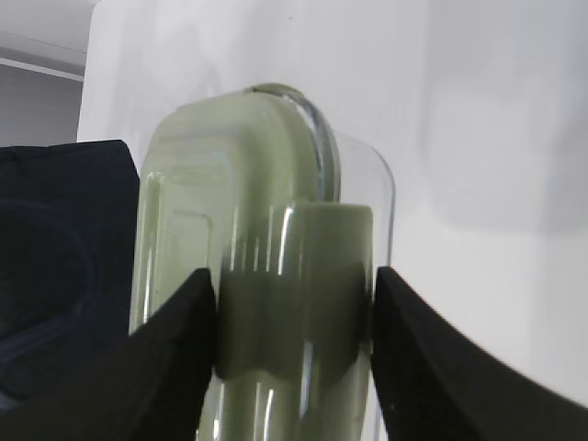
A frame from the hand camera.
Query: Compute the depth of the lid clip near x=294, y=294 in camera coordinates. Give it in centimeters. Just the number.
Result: 10
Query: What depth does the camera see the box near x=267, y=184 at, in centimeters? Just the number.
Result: 10
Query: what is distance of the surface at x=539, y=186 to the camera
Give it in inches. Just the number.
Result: 9
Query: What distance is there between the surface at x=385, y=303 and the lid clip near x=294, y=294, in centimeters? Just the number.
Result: 2
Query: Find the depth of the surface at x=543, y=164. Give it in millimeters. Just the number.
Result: 225
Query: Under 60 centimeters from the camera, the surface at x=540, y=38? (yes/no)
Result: yes
